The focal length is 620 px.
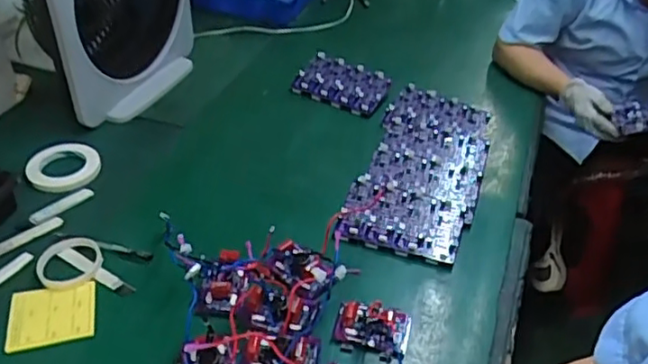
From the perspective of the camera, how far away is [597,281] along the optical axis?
1.764m

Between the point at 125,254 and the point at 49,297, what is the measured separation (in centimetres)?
12.1

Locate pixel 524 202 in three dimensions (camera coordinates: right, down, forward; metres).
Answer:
(0.345, 0.035, 1.064)

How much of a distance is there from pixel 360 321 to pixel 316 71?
2.139 ft

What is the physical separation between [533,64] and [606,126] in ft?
0.869

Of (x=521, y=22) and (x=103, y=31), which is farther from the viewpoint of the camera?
(x=521, y=22)

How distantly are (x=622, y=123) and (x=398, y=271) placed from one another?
1.826ft

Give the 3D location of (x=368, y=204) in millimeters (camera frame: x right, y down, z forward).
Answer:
(71, 37, 1000)

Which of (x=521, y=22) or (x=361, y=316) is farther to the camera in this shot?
(x=521, y=22)

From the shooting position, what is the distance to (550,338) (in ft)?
5.661

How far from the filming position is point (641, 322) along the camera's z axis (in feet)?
1.090

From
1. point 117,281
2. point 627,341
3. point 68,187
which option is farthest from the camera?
point 68,187

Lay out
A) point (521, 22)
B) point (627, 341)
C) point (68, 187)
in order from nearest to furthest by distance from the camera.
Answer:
point (627, 341) → point (68, 187) → point (521, 22)

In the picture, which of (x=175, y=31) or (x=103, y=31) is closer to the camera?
(x=103, y=31)

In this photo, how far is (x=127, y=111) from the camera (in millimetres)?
1234

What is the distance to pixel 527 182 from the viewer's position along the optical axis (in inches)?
44.15

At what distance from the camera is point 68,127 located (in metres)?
1.184

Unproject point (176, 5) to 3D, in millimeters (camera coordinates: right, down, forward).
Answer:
(-318, -380, 1341)

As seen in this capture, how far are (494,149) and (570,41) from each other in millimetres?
378

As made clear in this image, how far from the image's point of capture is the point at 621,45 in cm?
133.0

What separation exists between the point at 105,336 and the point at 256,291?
20.7 centimetres

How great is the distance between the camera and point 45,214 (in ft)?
3.293

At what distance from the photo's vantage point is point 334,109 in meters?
1.278
